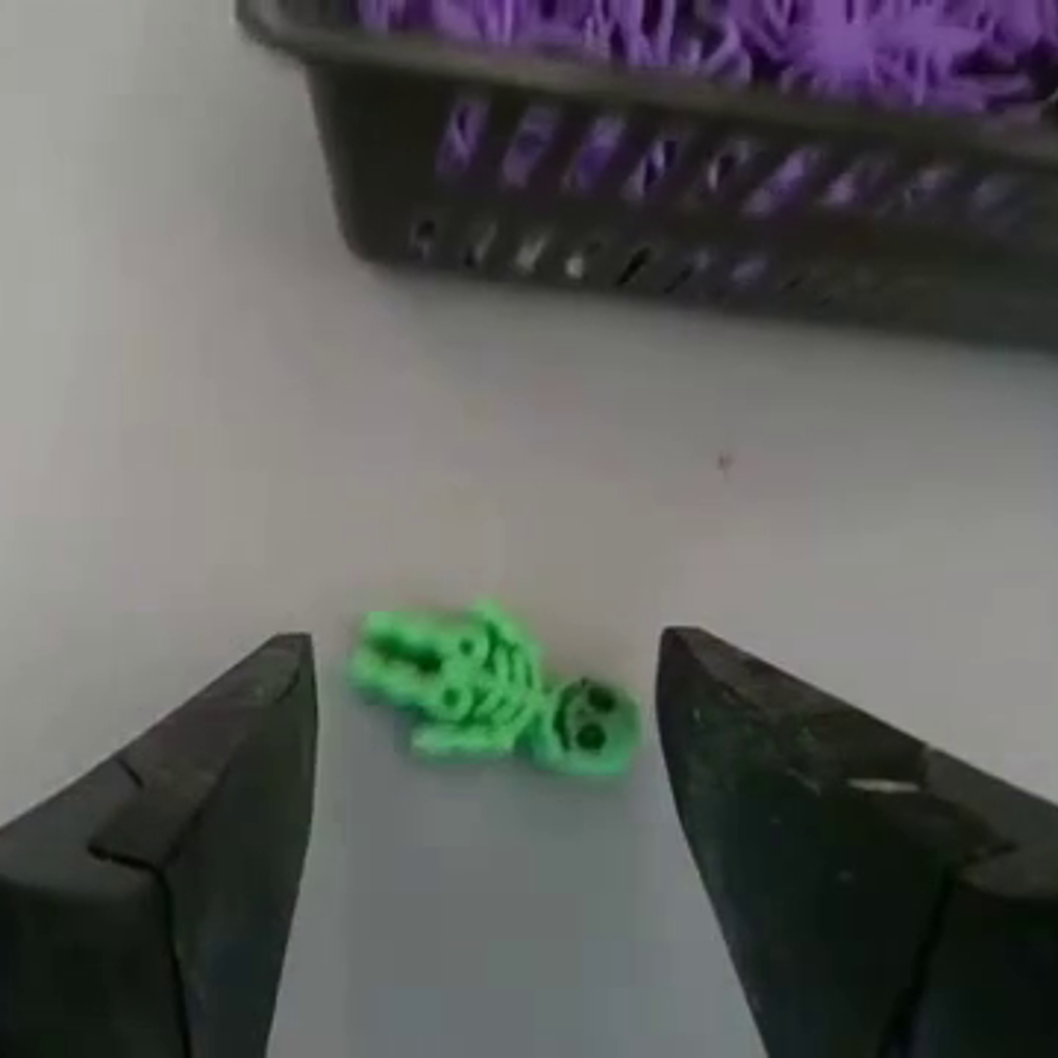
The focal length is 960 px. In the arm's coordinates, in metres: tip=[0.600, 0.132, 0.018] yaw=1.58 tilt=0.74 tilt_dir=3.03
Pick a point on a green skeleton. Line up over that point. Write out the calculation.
Green skeleton: pixel (495, 697)
Where the gripper would land: (471, 703)
Gap right in the picture ≈ 0.003 m
Gap up in the picture ≈ 0.001 m
Picture right, in the arm's axes = (cos(yaw), sin(yaw)) = (cos(1.58), sin(1.58)) = (-0.009, 1.000)
Picture up, in the arm's axes = (-sin(yaw), cos(yaw)) = (-1.000, -0.009)
Move = gap right × picture right + gap up × picture up = 0.003 × (-0.009, 1.000) + 0.001 × (-1.000, -0.009) = (-0.001, 0.003) m
Target = tip + move = (0.600, 0.132) + (-0.001, 0.003) = (0.599, 0.135) m
Length of the move = √((-0.001)² + 0.003²) = 0.003 m
Lined up to begin with (within 0.02 m)? 0.003 < 0.02, so yes
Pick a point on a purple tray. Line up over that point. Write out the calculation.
Purple tray: pixel (836, 148)
Where the gripper would land: (471, 703)
Gap right in the picture ≈ 0.028 m
Gap up in the picture ≈ 0.046 m
Picture right, in the arm's axes = (cos(yaw), sin(yaw)) = (cos(1.58), sin(1.58)) = (-0.009, 1.000)
Picture up, in the arm's axes = (-sin(yaw), cos(yaw)) = (-1.000, -0.009)
Move = gap right × picture right + gap up × picture up = 0.028 × (-0.009, 1.000) + 0.046 × (-1.000, -0.009) = (-0.046, 0.028) m
Target = tip + move = (0.600, 0.132) + (-0.046, 0.028) = (0.554, 0.160) m
Length of the move = √((-0.046)² + 0.028²) = 0.054 m
Lined up to begin with (within 0.02 m)? 0.054 ≥ 0.02, so no
